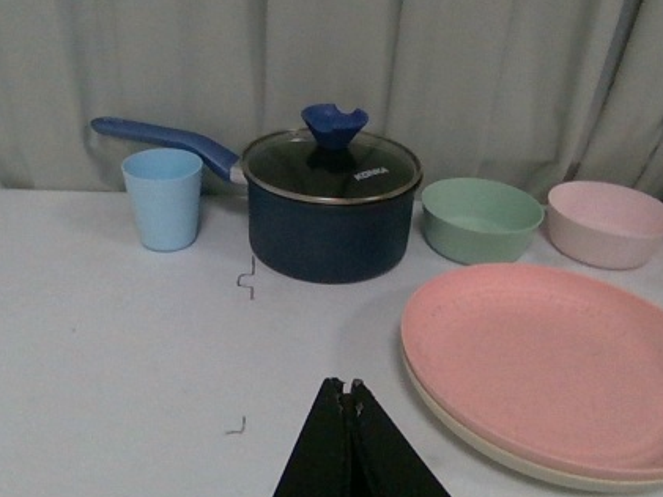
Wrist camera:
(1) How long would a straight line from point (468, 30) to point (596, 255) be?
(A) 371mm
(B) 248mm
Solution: B
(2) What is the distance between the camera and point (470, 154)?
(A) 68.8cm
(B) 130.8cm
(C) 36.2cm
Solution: A
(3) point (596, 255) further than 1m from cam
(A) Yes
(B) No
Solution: B
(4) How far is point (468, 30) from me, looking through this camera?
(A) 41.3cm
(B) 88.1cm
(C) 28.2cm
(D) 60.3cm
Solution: D
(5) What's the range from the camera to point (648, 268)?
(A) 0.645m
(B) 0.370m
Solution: A
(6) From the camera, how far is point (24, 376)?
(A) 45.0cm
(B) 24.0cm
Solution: A
